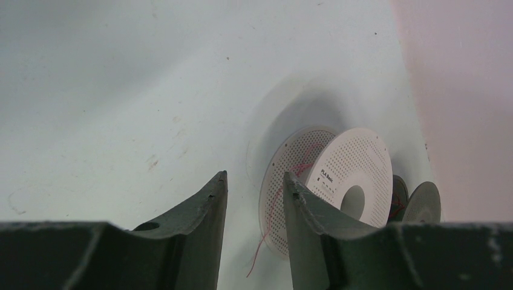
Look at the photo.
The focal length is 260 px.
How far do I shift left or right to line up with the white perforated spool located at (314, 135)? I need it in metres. Right: 0.079 m
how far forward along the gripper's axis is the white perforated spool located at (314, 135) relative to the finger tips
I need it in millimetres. Around 160 mm
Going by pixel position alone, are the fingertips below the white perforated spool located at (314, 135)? Yes
